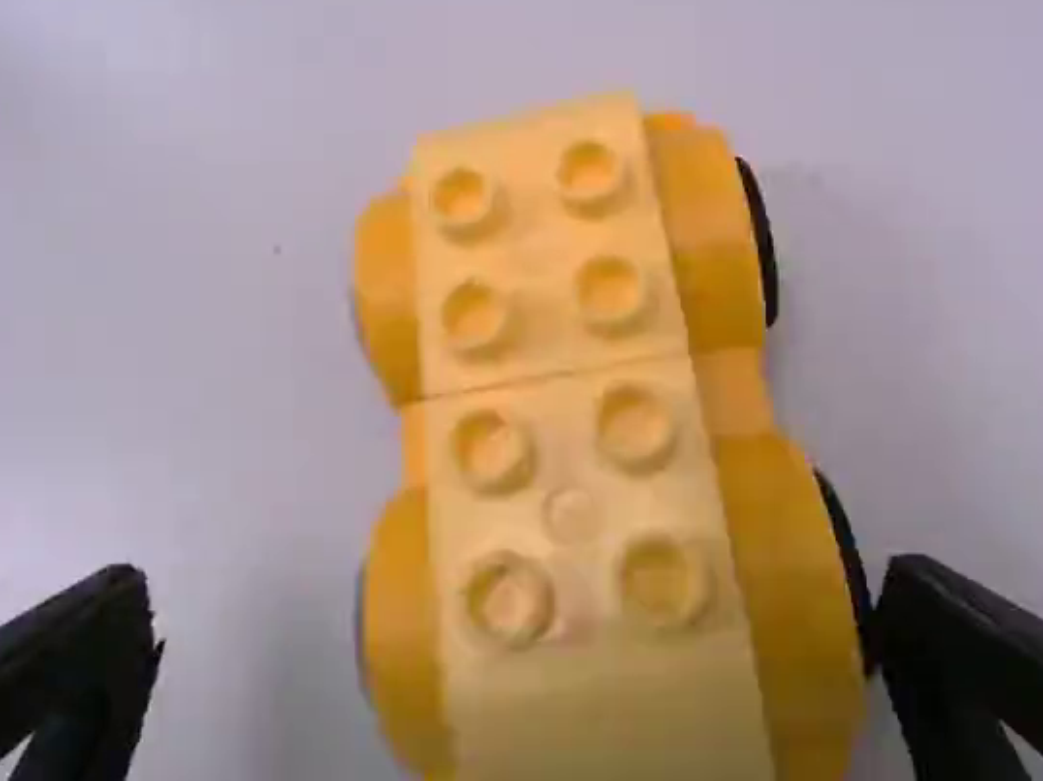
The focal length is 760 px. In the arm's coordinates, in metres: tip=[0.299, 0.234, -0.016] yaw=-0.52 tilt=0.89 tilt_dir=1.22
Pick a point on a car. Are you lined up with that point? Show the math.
Car: at (567, 431)
Going straight down, the gripper lands at: (517, 603)
Gap right in the picture ≈ 0.008 m
Gap up in the picture ≈ 0.017 m
Picture right, in the arm's axes = (cos(yaw), sin(yaw)) = (cos(-0.52), sin(-0.52)) = (0.868, -0.497)
Picture up, in the arm's axes = (-sin(yaw), cos(yaw)) = (0.497, 0.868)
Move = gap right · picture right + gap up · picture up = 0.008 · (0.868, -0.497) + 0.017 · (0.497, 0.868) = (0.015, 0.011) m
Goal = tip + move = (0.299, 0.234) + (0.015, 0.011) = (0.314, 0.245) m
Length of the move = √(0.015² + 0.011²) = 0.019 m
Lined up (within 0.02 m)? 0.019 < 0.02, so yes
